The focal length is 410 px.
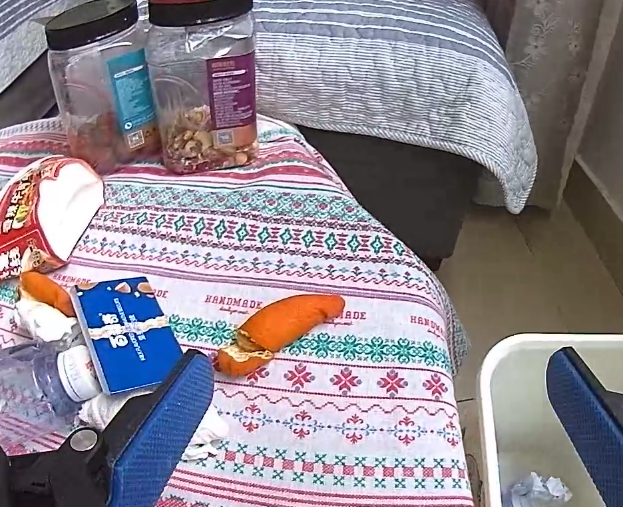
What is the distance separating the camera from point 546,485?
325 mm

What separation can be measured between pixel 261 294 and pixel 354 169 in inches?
9.81

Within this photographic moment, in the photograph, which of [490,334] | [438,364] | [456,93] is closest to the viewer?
[438,364]

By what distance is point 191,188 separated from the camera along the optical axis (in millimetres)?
355

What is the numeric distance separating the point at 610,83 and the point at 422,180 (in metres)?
0.526

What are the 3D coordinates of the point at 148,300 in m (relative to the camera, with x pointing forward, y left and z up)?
(0.256, 0.108, -0.031)

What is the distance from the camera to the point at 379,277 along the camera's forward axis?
11.70 inches

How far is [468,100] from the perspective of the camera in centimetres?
37.2

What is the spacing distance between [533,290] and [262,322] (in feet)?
1.779

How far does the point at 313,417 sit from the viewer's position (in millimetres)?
227

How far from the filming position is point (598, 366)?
0.264 metres

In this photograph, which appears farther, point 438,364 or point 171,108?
point 171,108

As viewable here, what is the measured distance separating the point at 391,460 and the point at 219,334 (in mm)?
134

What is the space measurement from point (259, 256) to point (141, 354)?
0.124 metres

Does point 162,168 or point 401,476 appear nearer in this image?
point 401,476

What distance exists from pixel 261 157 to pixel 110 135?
0.505ft

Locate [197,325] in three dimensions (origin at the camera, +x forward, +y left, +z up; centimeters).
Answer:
(26.9, 7.8, -4.8)

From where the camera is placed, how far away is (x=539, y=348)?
0.258 metres

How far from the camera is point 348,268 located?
30.3 centimetres

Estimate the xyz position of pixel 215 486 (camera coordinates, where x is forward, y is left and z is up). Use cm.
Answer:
(19.8, 5.8, -12.8)

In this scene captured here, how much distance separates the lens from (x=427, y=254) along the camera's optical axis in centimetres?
60.6

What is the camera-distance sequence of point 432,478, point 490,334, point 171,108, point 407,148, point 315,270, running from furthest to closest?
point 490,334
point 407,148
point 171,108
point 315,270
point 432,478
